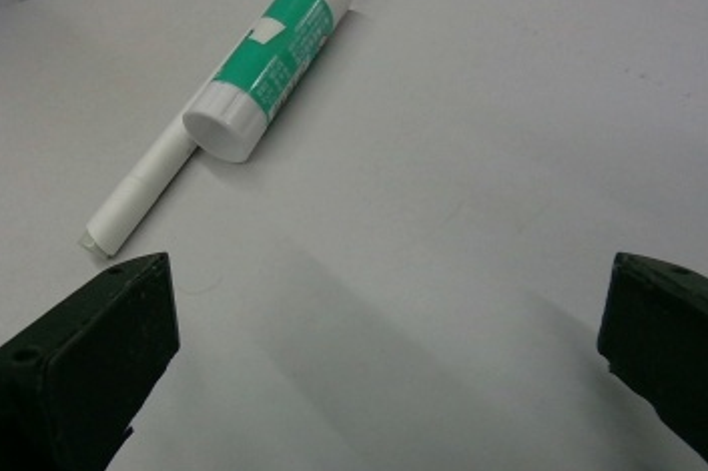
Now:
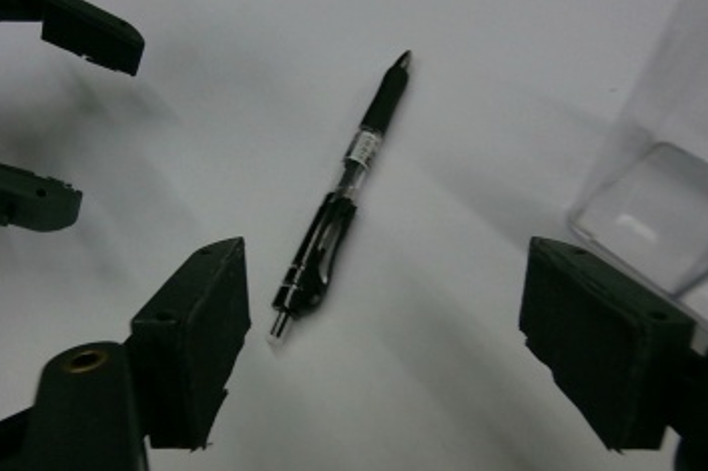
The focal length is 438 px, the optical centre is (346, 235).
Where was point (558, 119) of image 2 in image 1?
out of view
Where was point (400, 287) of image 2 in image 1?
out of view
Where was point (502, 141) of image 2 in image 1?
out of view
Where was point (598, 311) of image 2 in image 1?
on the gripper
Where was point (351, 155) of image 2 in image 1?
out of view
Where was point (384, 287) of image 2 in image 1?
out of view
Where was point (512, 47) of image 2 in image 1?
out of view
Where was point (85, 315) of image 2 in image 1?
out of view
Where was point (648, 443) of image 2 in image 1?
on the gripper
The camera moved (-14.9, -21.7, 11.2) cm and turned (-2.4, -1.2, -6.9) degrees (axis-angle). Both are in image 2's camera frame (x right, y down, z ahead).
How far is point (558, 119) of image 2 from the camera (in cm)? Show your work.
Match in image 1: out of view, so can't triangulate
Depth ≈ 18.5 cm
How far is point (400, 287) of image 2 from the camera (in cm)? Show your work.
Match in image 1: out of view, so can't triangulate
Depth ≈ 15.7 cm
